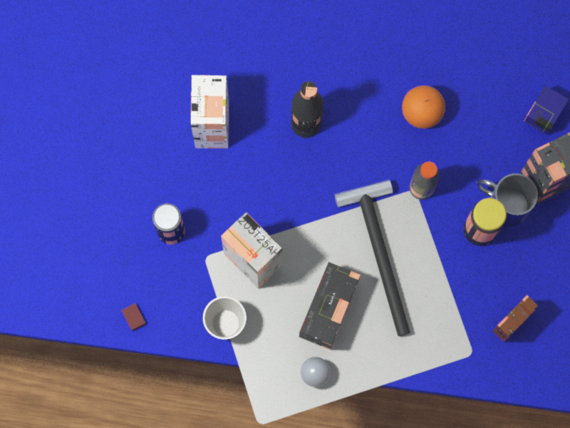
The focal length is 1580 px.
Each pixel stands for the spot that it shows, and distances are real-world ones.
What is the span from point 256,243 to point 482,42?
0.655m

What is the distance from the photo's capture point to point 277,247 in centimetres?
287.1

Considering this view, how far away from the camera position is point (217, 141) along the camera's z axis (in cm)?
304.5

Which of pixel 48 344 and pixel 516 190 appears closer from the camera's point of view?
pixel 516 190

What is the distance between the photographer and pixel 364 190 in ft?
10.007

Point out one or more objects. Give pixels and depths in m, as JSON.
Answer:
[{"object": "block", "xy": [133, 317], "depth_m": 3.006}]

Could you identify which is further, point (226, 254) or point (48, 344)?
point (48, 344)

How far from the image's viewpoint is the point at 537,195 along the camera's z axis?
2.968 m

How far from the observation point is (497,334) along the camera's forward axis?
3.009 metres

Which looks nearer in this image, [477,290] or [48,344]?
[477,290]

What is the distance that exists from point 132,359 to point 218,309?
659mm

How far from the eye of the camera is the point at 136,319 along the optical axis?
300.5 cm

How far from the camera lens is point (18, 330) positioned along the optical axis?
301.5cm

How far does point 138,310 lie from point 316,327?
345 millimetres

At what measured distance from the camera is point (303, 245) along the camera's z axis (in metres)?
3.053

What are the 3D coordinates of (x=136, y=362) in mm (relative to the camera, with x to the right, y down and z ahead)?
(-339, 338, 3604)

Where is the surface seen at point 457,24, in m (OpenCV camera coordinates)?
(0.344, -0.378, 3.154)

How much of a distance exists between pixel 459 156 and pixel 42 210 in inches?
32.31
